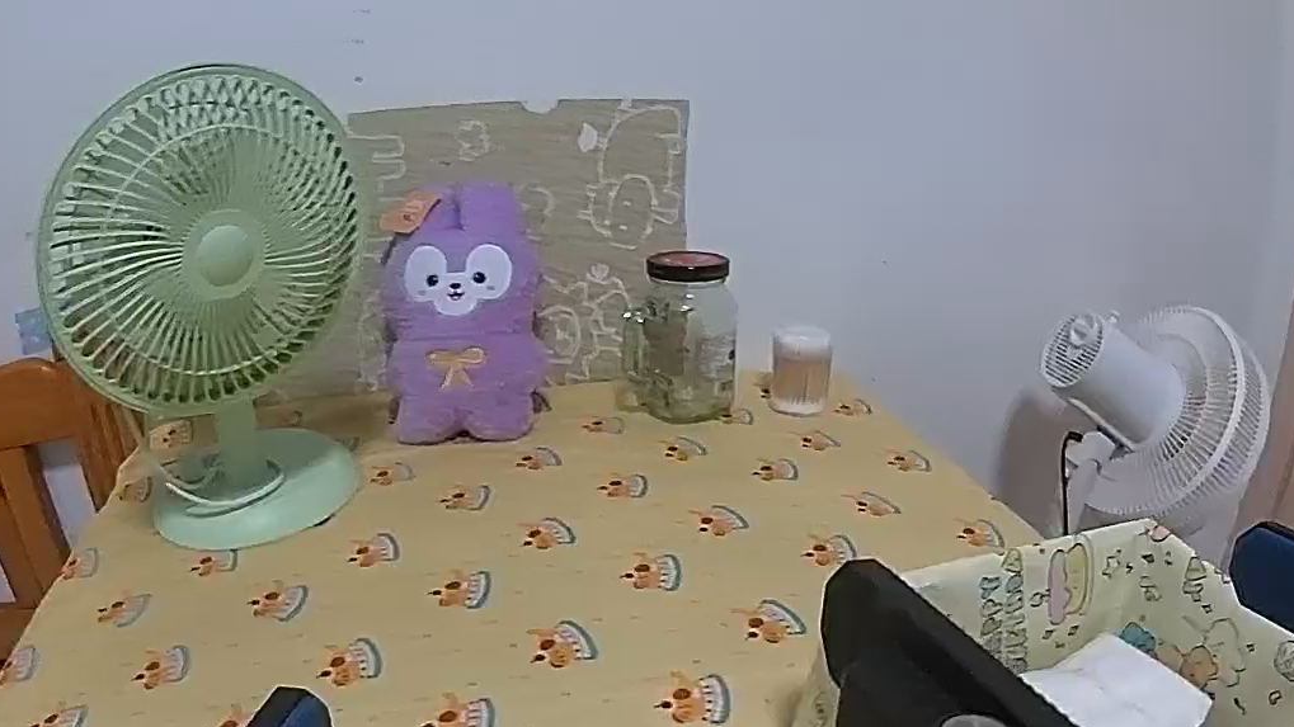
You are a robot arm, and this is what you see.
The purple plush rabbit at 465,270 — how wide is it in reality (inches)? 4.9 in
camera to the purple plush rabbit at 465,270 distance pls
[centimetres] 61.9 cm
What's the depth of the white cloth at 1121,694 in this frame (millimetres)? 272 mm
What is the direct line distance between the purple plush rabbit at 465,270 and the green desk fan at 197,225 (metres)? 0.271 m
